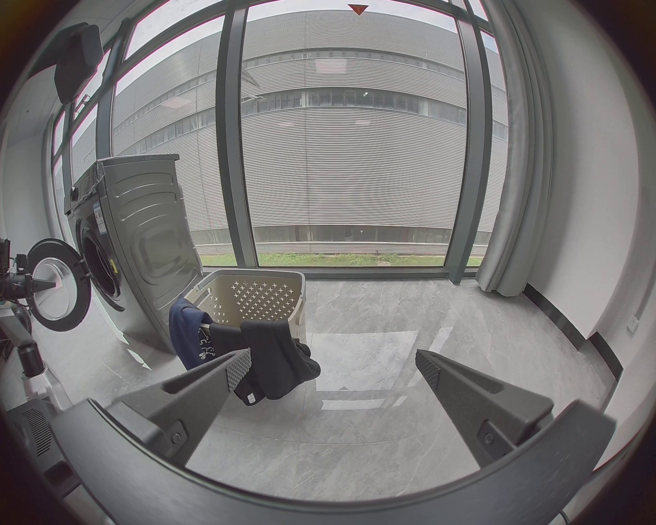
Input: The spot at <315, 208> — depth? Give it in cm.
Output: Around 108.8 cm.
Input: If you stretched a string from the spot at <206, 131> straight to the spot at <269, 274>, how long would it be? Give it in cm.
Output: Around 105.4 cm.
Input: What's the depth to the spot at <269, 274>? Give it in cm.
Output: Around 61.7 cm.
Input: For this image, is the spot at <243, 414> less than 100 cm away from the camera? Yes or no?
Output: Yes.
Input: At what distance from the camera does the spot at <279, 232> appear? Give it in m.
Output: Around 1.167 m.
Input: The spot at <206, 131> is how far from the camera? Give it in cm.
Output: Around 81.5 cm.
